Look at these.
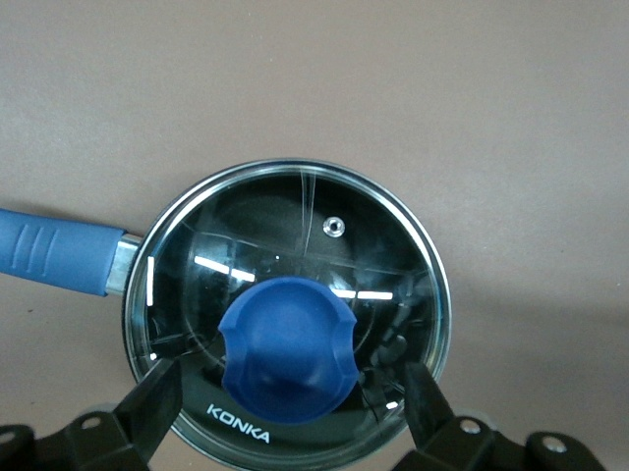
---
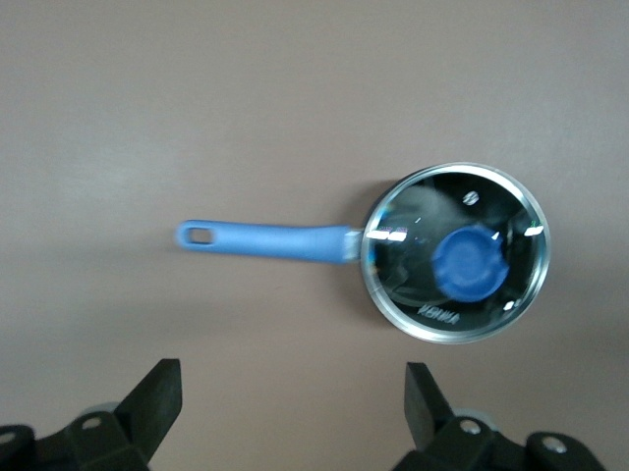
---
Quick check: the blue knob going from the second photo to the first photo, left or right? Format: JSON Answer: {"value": "left"}
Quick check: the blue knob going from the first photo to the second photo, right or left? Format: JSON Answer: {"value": "right"}
